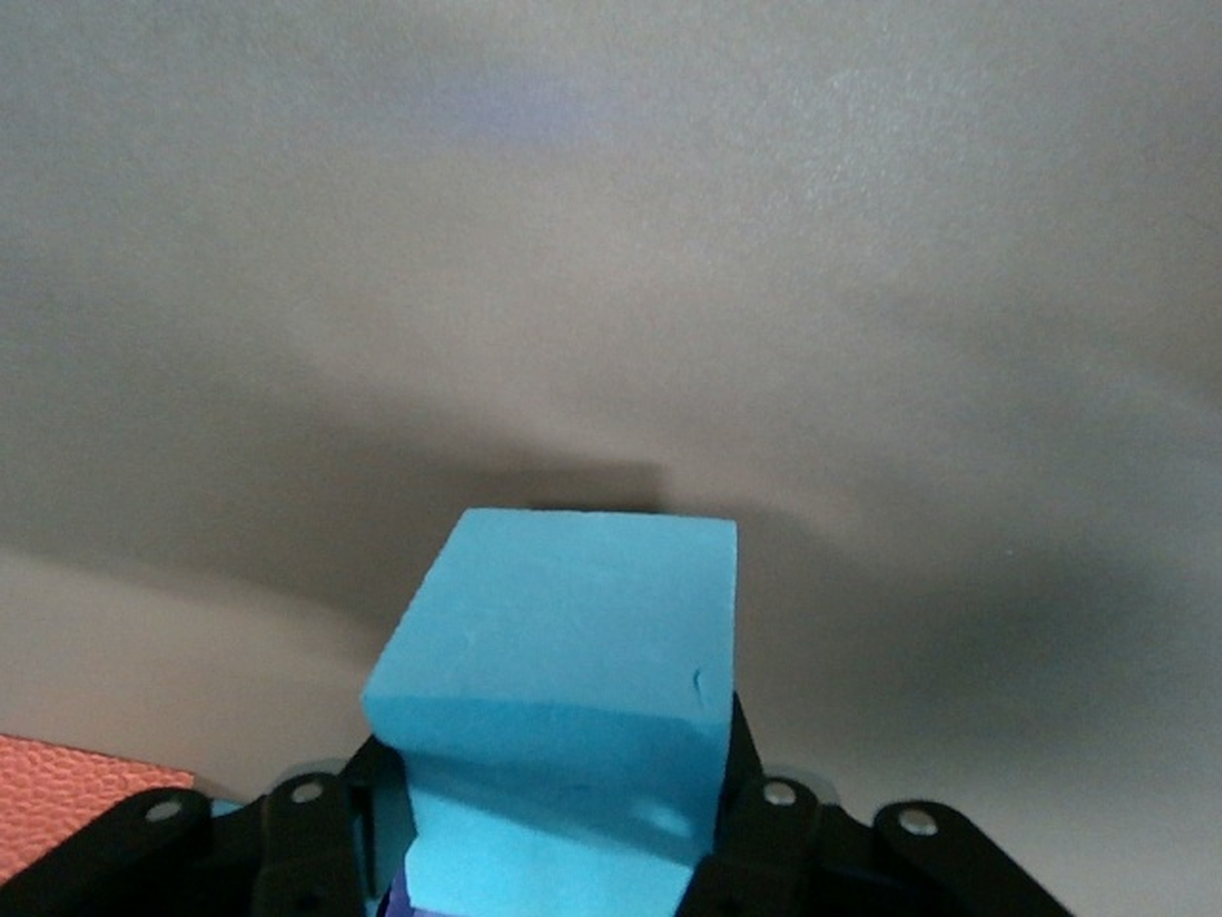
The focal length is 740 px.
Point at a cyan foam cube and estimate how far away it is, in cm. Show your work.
Location: (548, 688)
Endpoints: (365, 709), (727, 720)
Apparent span = √((727 - 365)² + (720 - 709)²) = 362 px
Physical span ≈ 6.0 cm
Depth = focal length × physical span / apparent span = 740 × 6.0 / 362 = 12.3 cm
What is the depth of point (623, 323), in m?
0.172
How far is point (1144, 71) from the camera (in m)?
0.155
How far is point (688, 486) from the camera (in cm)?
19.1
